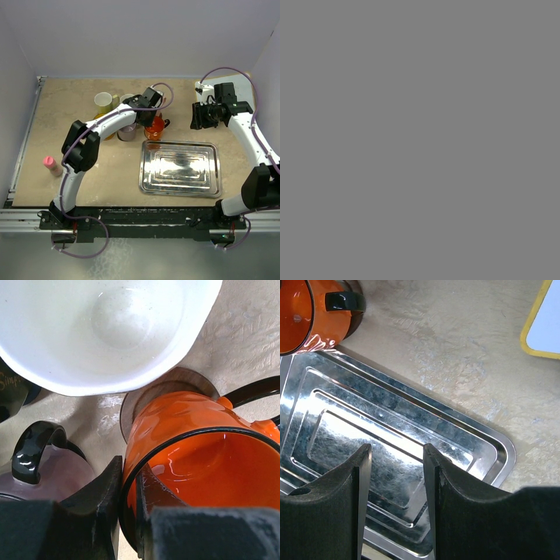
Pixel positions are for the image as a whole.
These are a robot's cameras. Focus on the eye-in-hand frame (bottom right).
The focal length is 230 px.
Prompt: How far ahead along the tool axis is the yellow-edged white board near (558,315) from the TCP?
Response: Looking down the gripper's axis, the fingertips are behind the yellow-edged white board near (558,315) by 12.2 cm.

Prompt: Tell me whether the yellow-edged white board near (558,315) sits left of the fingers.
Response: no

